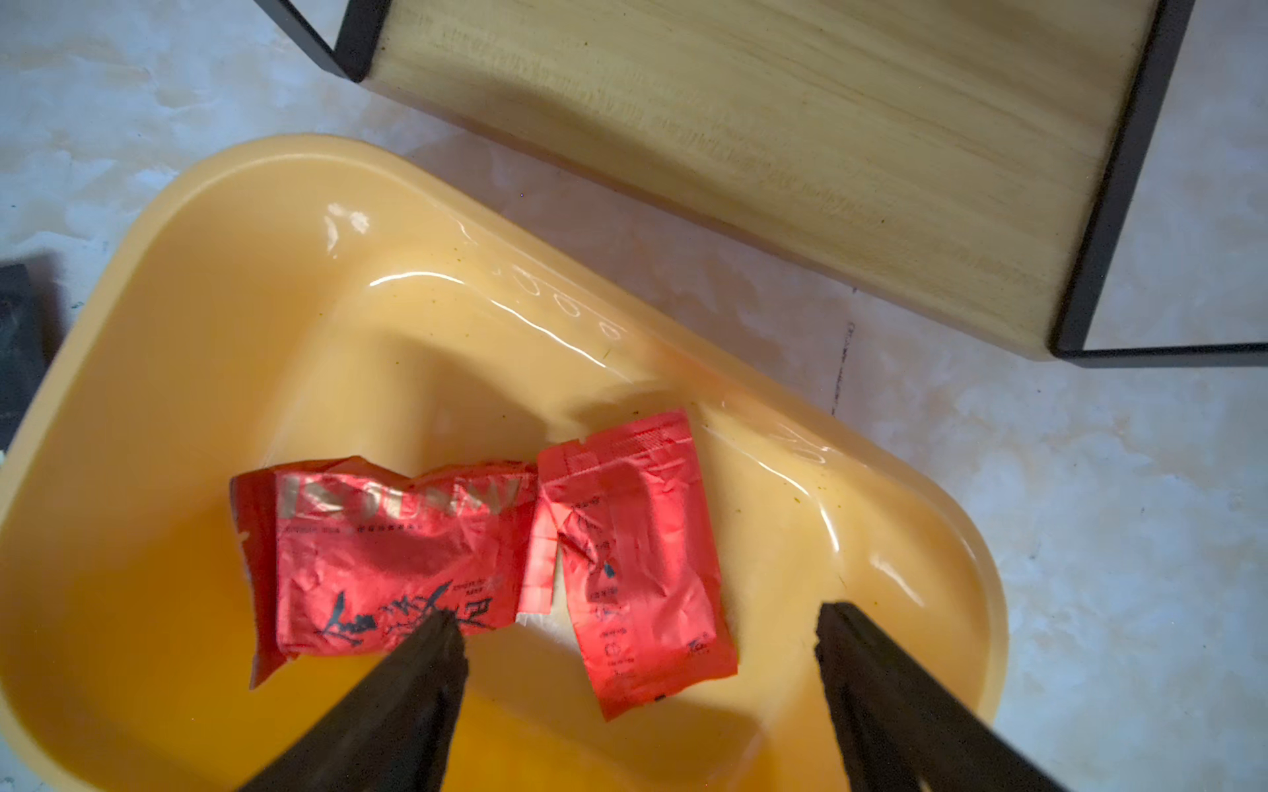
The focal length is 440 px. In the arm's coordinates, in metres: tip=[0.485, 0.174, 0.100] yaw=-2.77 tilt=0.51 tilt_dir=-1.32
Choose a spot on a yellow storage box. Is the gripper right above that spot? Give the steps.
Yellow storage box: at (274, 171)
Spot straight below the gripper: (627, 554)
Error right in the picture ≈ -0.090 m
Error up in the picture ≈ 0.102 m
Picture right, in the arm's axes = (cos(yaw), sin(yaw)) = (cos(-2.77), sin(-2.77)) = (-0.932, -0.363)
Picture up, in the arm's axes = (-sin(yaw), cos(yaw)) = (0.363, -0.932)
Move = error right × picture right + error up × picture up = -0.090 × (-0.932, -0.363) + 0.102 × (0.363, -0.932) = (0.121, -0.062) m
Goal = tip + move = (0.485, 0.174) + (0.121, -0.062) = (0.606, 0.112) m
Distance to move = √(0.121² + (-0.062)²) = 0.136 m
Lined up (within 0.02 m)? 0.136 ≥ 0.02, so no
